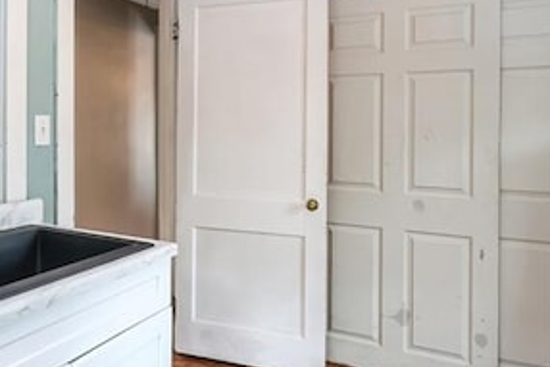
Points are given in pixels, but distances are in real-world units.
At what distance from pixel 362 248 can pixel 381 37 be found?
3.47 ft

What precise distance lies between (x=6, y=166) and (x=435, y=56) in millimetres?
1943

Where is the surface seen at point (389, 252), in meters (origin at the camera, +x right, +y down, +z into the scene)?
(0.52, 0.31, 2.67)

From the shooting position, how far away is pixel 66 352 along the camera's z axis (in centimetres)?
117

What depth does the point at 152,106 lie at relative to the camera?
3796mm

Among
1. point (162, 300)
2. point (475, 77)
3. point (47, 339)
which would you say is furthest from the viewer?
point (475, 77)

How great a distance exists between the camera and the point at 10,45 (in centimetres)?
152

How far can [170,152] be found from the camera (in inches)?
108

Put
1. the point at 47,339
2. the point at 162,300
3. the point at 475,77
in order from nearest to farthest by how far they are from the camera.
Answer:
the point at 47,339, the point at 162,300, the point at 475,77

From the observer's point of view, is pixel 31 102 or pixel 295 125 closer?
pixel 31 102

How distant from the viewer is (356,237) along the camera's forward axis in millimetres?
2721

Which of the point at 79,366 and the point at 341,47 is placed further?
the point at 341,47

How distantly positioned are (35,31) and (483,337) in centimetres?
232

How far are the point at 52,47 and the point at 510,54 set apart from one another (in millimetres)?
1988

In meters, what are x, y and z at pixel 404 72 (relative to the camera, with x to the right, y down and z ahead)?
(0.60, -0.56, 2.53)

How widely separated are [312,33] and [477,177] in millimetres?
979

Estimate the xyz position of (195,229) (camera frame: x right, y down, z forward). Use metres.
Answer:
(-0.43, 0.23, 2.65)

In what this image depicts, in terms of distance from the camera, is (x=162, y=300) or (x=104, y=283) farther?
(x=162, y=300)

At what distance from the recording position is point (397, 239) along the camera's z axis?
2647mm

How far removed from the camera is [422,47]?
2.49 metres

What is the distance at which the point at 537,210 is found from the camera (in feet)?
8.15

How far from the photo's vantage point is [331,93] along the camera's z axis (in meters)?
2.67

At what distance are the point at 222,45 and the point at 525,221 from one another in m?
1.59
